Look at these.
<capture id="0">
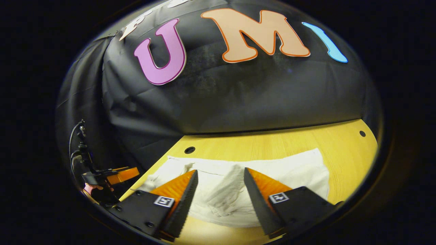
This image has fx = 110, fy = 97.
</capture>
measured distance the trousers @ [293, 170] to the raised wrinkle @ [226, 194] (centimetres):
19
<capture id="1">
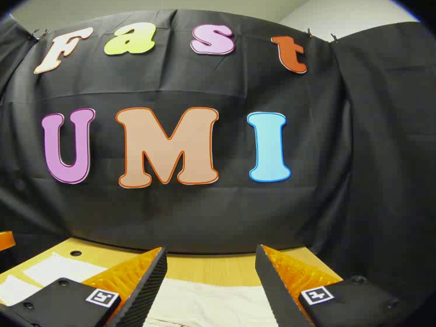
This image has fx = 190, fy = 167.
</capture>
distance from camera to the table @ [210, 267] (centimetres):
57
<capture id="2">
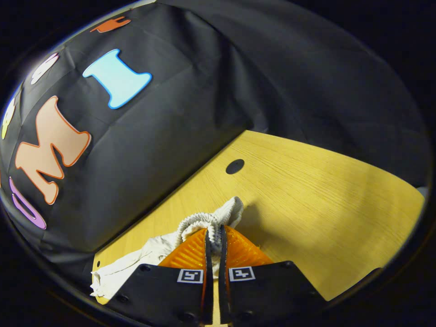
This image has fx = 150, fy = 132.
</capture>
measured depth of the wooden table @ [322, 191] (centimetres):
19
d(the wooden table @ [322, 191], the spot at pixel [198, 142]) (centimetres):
37
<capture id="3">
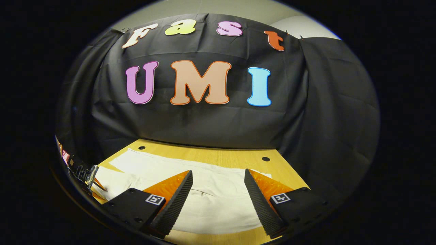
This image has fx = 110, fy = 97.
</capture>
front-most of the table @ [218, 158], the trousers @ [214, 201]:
trousers
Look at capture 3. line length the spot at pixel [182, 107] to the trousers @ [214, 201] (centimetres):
56
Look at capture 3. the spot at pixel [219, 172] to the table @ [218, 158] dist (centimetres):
15
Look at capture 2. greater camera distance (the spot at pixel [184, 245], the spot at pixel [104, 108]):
spot at pixel [104, 108]
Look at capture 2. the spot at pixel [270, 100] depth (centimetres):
47
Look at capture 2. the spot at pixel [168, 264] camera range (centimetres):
7
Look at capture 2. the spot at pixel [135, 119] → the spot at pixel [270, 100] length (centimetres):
47
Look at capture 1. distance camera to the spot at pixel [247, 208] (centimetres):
63
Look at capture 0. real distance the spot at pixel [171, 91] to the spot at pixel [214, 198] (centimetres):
45
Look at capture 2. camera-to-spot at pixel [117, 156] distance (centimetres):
36
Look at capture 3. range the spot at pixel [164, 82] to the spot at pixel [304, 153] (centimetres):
110
